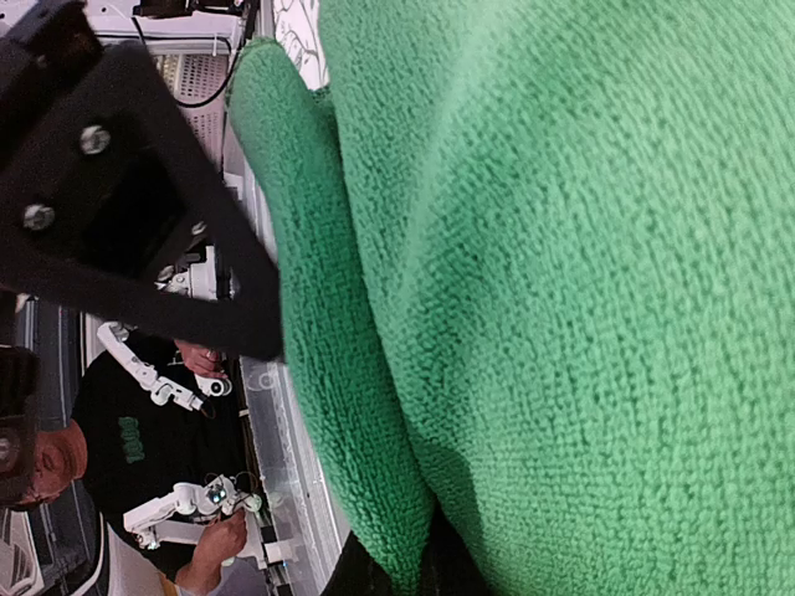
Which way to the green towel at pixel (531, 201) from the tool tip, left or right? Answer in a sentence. In this image, the green towel at pixel (531, 201) sits on the gripper's right.
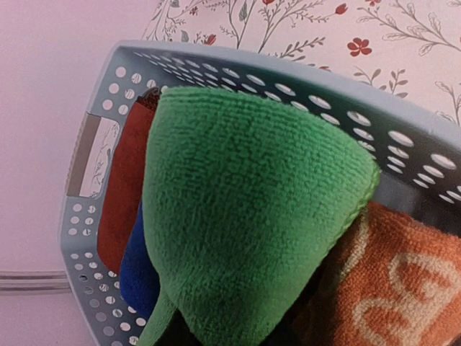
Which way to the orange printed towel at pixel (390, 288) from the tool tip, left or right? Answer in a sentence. In this image, the orange printed towel at pixel (390, 288) sits on the gripper's right.
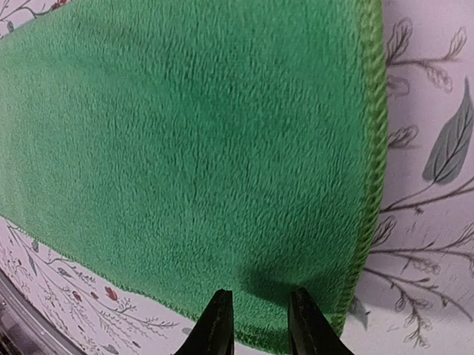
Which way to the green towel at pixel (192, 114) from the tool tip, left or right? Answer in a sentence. In this image, the green towel at pixel (192, 114) sits on the gripper's left.
